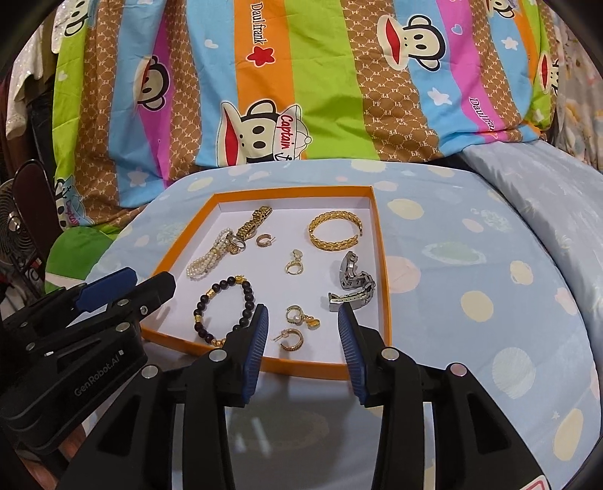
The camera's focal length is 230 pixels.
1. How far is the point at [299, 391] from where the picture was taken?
13.7 centimetres
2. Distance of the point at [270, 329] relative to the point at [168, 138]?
61.3 centimetres
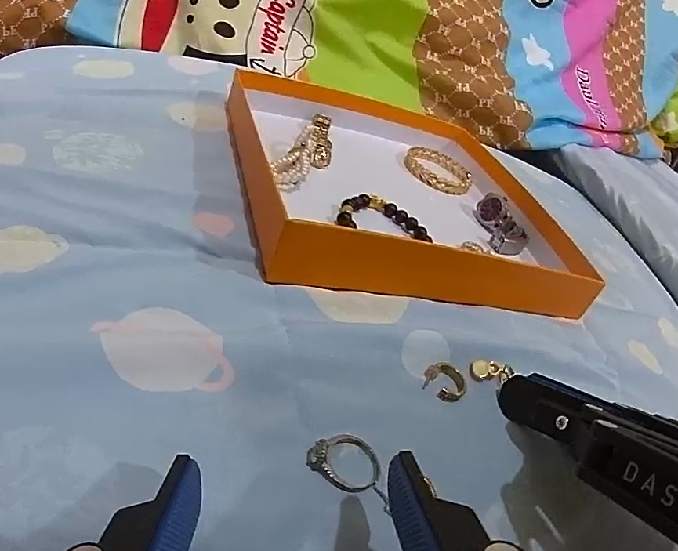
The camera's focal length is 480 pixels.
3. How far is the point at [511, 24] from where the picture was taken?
60.4 centimetres
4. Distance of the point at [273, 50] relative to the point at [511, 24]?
36.0 centimetres
